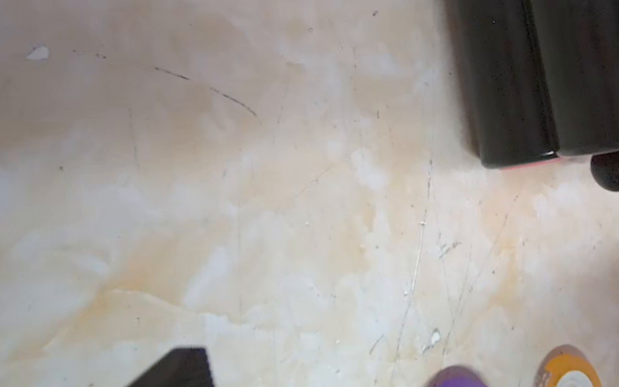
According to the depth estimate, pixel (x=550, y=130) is 0.207 metres from the camera.
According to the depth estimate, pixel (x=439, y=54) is 0.267 metres from the camera.
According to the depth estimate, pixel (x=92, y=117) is 0.215 metres from the camera.
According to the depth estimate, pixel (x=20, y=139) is 0.208 metres from the camera.
